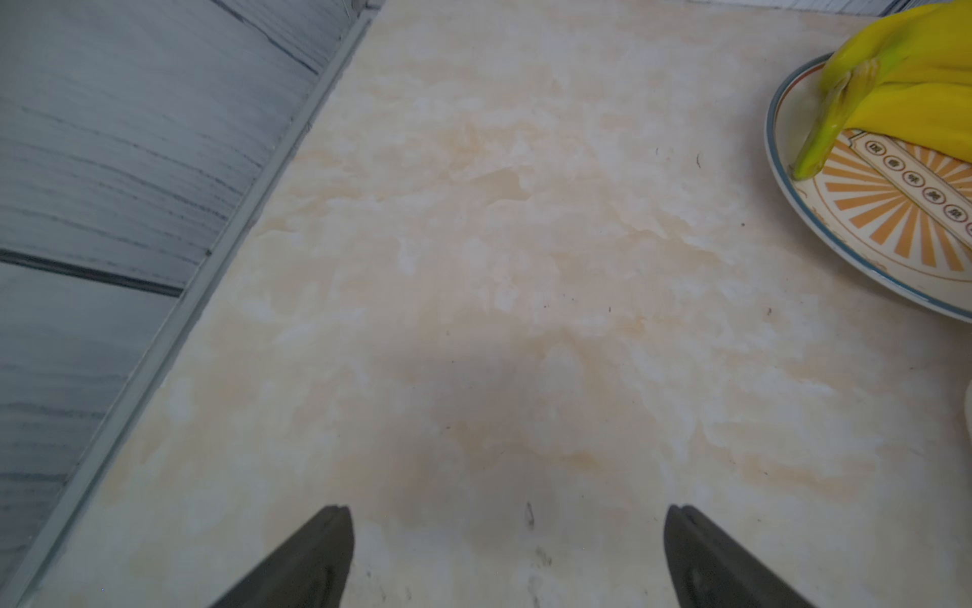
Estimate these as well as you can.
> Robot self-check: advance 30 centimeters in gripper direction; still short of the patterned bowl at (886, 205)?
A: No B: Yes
A
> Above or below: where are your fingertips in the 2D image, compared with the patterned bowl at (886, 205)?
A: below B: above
A
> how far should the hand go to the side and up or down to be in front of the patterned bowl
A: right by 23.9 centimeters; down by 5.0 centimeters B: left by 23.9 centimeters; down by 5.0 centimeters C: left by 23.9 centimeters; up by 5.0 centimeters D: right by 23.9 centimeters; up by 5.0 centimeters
D
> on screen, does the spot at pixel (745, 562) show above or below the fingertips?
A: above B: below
B
